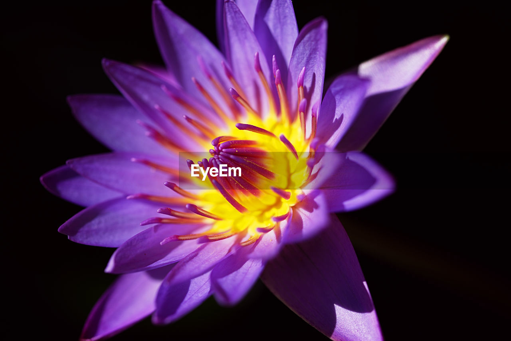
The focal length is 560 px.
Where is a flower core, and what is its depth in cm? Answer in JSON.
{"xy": [250, 151], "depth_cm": 13.2}
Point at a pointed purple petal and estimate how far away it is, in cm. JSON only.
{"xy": [155, 97], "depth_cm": 14.1}
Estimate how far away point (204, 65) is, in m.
0.138
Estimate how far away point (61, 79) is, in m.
0.176
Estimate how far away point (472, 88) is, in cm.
15.3
